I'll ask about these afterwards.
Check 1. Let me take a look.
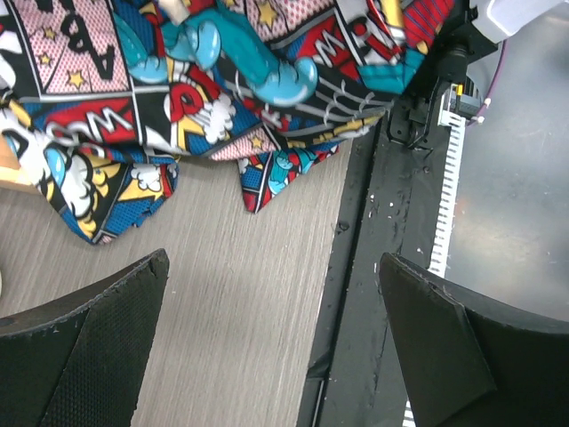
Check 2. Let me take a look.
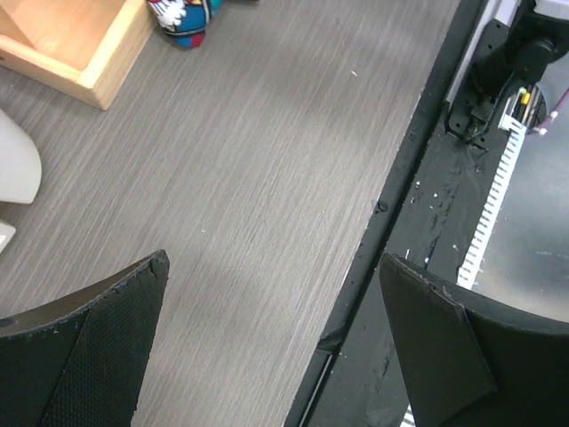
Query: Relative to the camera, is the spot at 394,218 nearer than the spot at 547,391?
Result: No.
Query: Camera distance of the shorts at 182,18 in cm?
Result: 39.3 centimetres.
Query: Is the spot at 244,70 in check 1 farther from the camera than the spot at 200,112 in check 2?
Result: No.
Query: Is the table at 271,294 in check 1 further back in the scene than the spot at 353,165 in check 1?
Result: No.
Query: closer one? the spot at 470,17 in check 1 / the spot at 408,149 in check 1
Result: The spot at 470,17 in check 1.
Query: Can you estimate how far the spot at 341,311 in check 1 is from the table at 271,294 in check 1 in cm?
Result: 9.2 centimetres.
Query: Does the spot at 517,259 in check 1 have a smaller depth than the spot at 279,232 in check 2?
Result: No.
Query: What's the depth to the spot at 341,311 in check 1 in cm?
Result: 44.1 centimetres.
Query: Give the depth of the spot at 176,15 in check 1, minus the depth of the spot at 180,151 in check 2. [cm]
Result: -12.0 centimetres.
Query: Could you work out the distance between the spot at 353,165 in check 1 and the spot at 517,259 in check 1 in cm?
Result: 26.8 centimetres.
